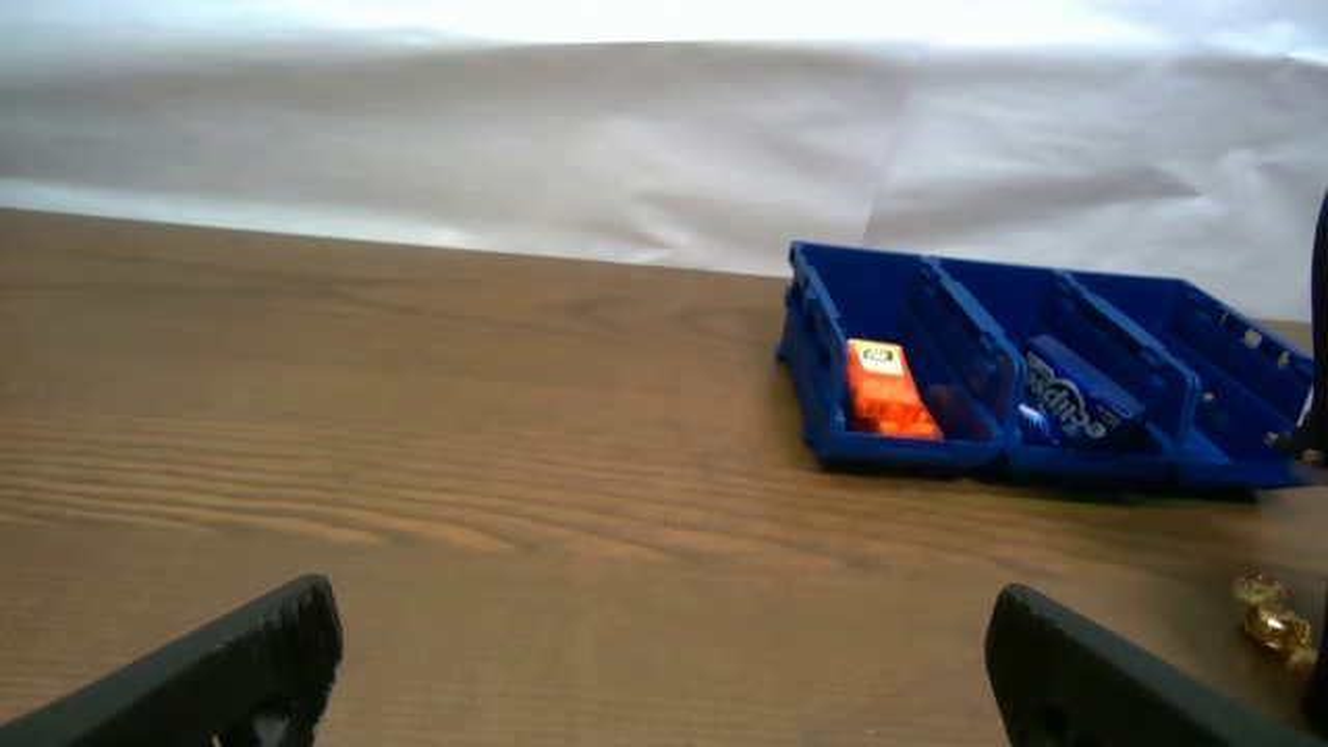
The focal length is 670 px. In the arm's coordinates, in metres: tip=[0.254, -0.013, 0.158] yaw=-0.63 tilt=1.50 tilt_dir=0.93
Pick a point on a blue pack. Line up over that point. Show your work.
Blue pack: at (1090, 411)
Going straight down, the gripper lands: below the picture
Error right in the picture ~ 0.259 m
Error up in the picture ~ 0.279 m
Picture right, in the arm's axes = (cos(yaw), sin(yaw)) = (cos(-0.63), sin(-0.63)) = (0.808, -0.589)
Picture up, in the arm's axes = (-sin(yaw), cos(yaw)) = (0.589, 0.808)
Move = error right * picture right + error up * picture up = 0.259 * (0.808, -0.589) + 0.279 * (0.589, 0.808) = (0.374, 0.073) m
New position = tip + move = (0.254, -0.013) + (0.374, 0.073) = (0.628, 0.060) m
Length of the move = sqrt(0.374**2 + 0.073**2) = 0.381 m
Already lined up (within 0.02 m)? 0.381 >= 0.02, so no
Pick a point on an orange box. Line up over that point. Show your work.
Orange box: at (893, 413)
Going straight down, the gripper lands: below the picture
Error right in the picture ~ 0.141 m
Error up in the picture ~ 0.267 m
Picture right, in the arm's axes = (cos(yaw), sin(yaw)) = (cos(-0.63), sin(-0.63)) = (0.808, -0.589)
Picture up, in the arm's axes = (-sin(yaw), cos(yaw)) = (0.589, 0.808)
Move = error right * picture right + error up * picture up = 0.141 * (0.808, -0.589) + 0.267 * (0.589, 0.808) = (0.271, 0.133) m
New position = tip + move = (0.254, -0.013) + (0.271, 0.133) = (0.525, 0.120) m
Length of the move = sqrt(0.271**2 + 0.133**2) = 0.302 m
Already lined up (within 0.02 m)? 0.302 >= 0.02, so no
